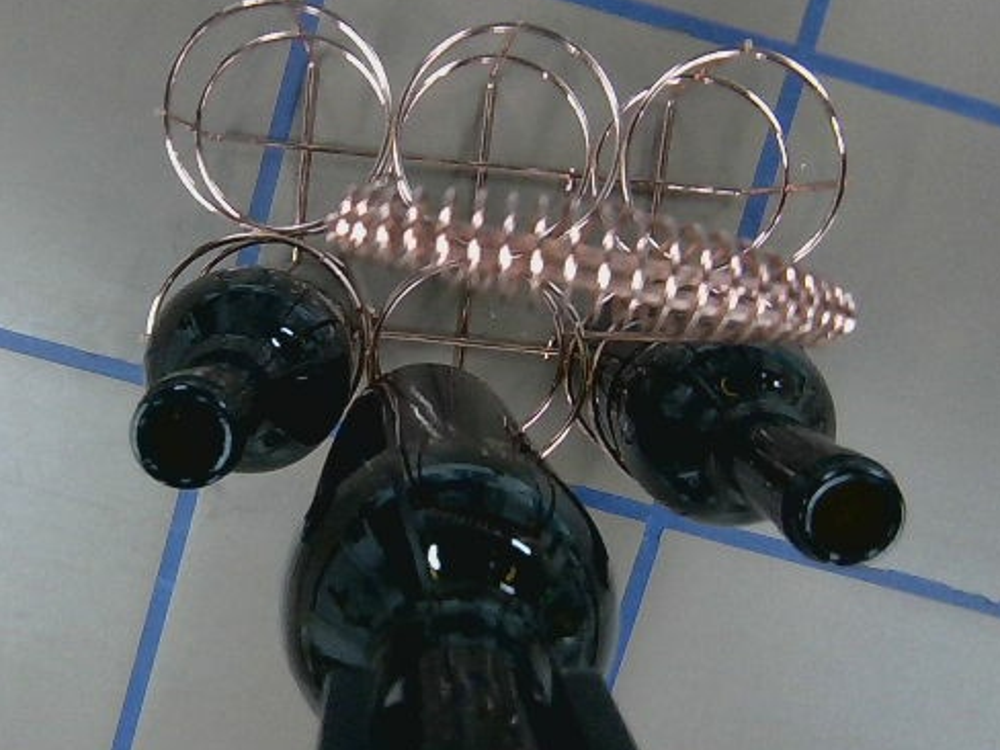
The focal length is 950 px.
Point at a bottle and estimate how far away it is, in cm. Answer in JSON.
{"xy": [251, 363], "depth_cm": 28.2}
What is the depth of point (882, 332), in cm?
47.6
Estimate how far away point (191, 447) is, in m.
0.233
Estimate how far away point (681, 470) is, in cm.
31.5
